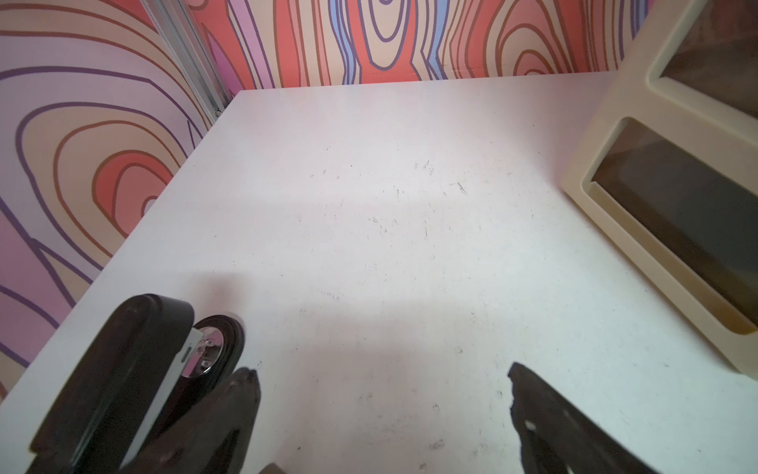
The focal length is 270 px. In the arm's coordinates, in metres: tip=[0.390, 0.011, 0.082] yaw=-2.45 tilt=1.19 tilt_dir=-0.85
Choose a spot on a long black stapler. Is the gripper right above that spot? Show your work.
Long black stapler: at (122, 369)
Spot straight below the gripper: (390, 418)
Gap right in the image ≈ -0.120 m
Gap up in the image ≈ 0.012 m
Image right, in the arm's axes = (cos(yaw), sin(yaw)) = (cos(-2.45), sin(-2.45)) = (-0.770, -0.638)
Image up, in the arm's axes = (-sin(yaw), cos(yaw)) = (0.638, -0.770)
Move = gap right * image right + gap up * image up = -0.120 * (-0.770, -0.638) + 0.012 * (0.638, -0.770) = (0.100, 0.067) m
Goal = tip + move = (0.390, 0.011) + (0.100, 0.067) = (0.490, 0.078) m
Distance to move = sqrt(0.100^2 + 0.067^2) = 0.120 m
Lined up (within 0.02 m)? 0.120 >= 0.02, so no
